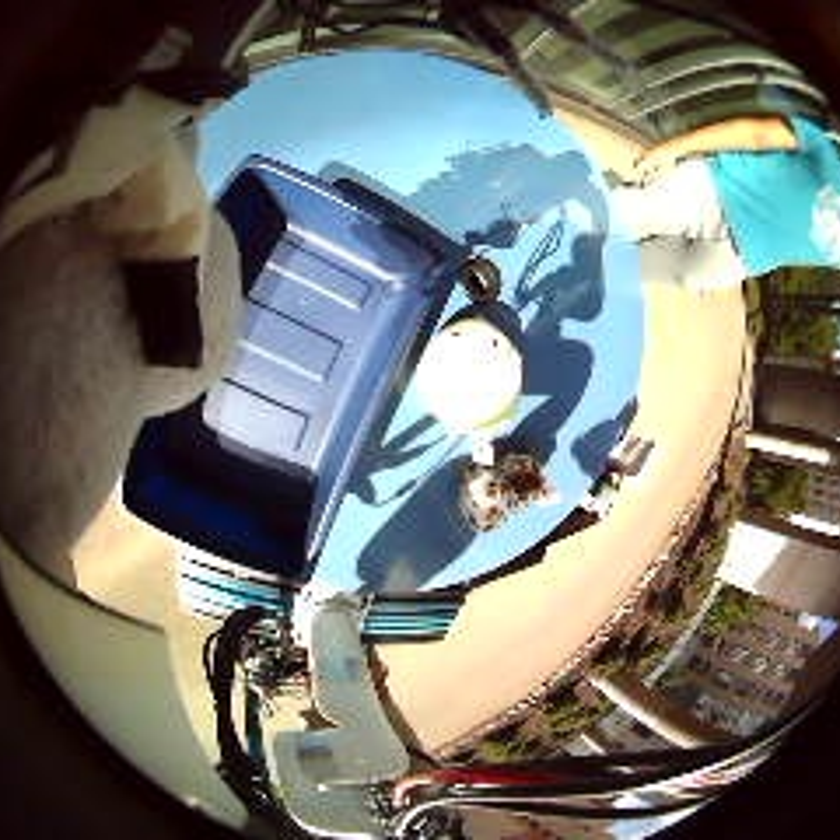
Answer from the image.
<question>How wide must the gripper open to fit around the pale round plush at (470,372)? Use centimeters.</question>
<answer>11.9 cm</answer>
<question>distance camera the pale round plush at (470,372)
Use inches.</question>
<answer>11.2 in</answer>
